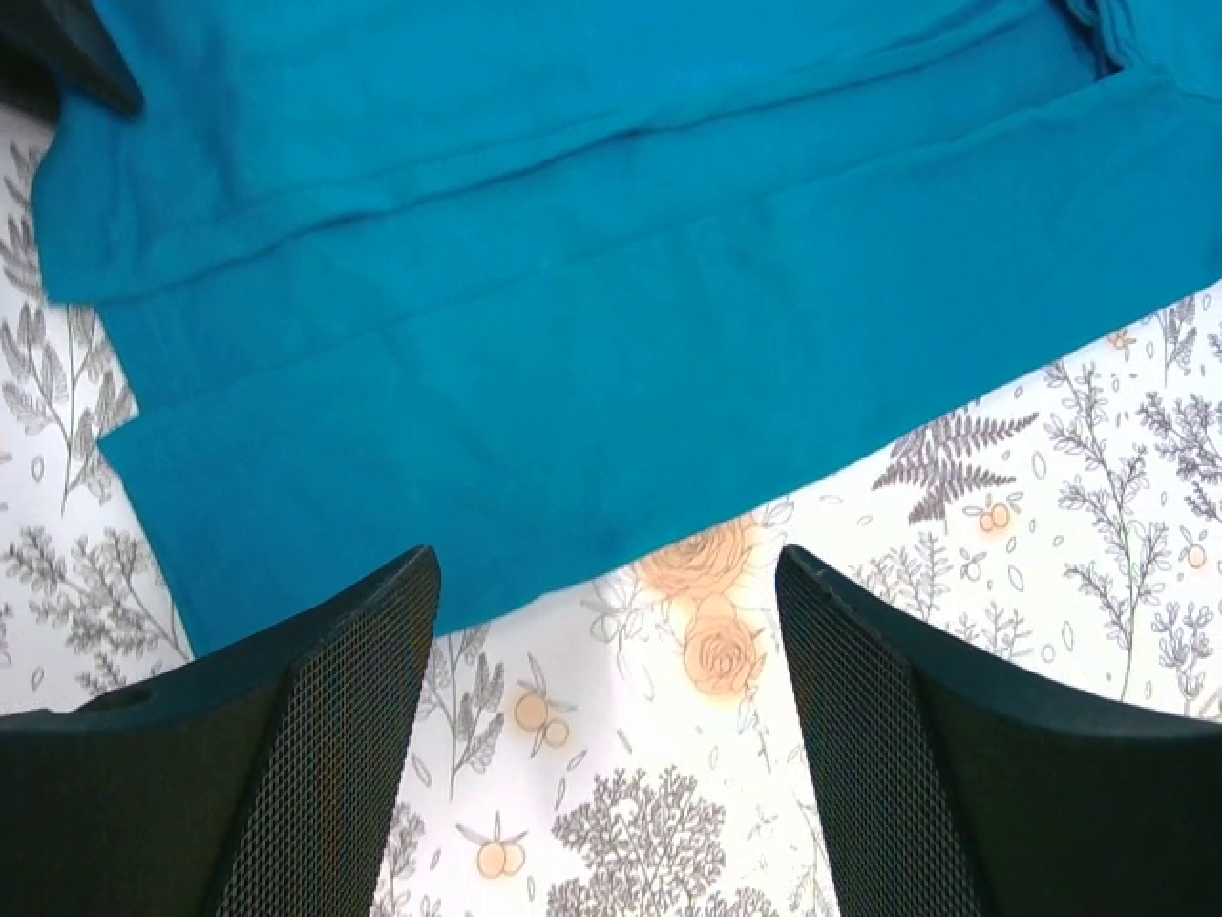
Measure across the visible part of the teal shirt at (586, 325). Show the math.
True size ≈ 36.4 cm
Edge pixels: (107, 325), (1119, 325)
Size in pixels = 1119 − 107 = 1012 px
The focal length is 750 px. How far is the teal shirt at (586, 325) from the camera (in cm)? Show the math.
Depth = focal length × true size / size in pixels = 750 × 36.4 / 1012 = 27.0 cm
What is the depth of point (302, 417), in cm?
23.3
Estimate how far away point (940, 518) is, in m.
0.280
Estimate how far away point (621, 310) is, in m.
0.257
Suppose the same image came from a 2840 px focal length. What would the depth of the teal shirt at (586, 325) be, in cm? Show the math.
Depth = focal length × true size / size in pixels = 2840 × 36.4 / 1012 = 102.2 cm
